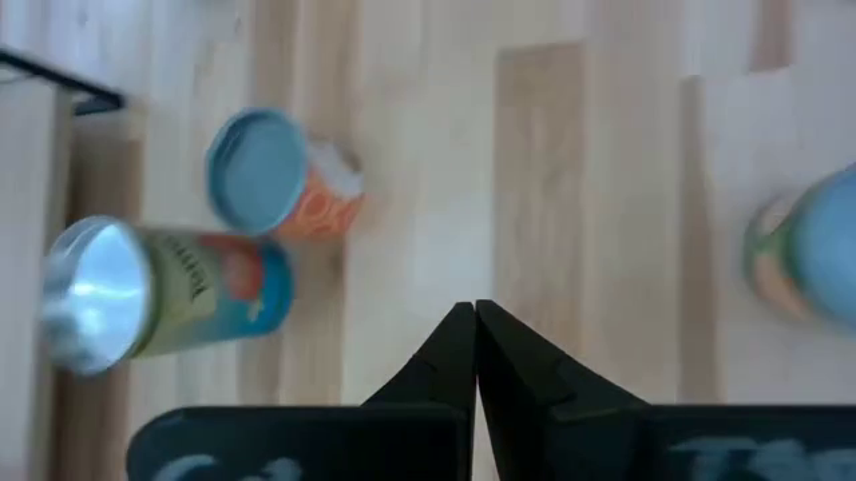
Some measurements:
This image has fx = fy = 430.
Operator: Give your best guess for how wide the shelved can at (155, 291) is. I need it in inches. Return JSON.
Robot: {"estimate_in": 2.4}
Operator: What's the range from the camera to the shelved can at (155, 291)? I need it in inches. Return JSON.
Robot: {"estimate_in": 7.3}
